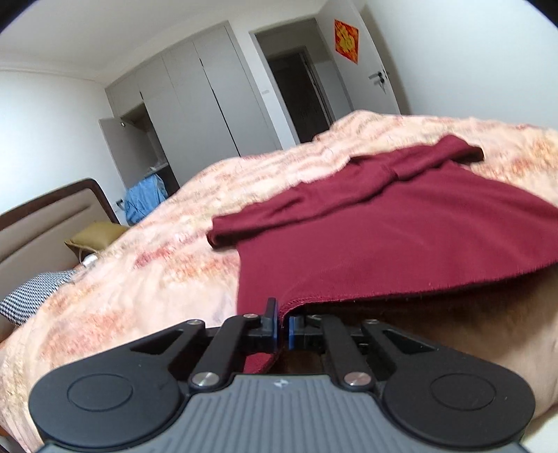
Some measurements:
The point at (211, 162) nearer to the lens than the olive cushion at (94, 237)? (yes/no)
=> No.
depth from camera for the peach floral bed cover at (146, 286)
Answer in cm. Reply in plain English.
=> The peach floral bed cover at (146, 286) has a depth from the camera of 39.5cm.
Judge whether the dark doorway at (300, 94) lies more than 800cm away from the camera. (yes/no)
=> No.
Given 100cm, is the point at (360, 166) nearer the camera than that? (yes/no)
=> Yes.
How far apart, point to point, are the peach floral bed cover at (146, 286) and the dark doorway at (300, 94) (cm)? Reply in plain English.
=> The real-world distance between the peach floral bed cover at (146, 286) and the dark doorway at (300, 94) is approximately 449.8cm.
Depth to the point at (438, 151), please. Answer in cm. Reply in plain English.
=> In this image, the depth of the point at (438, 151) is roughly 39.1cm.
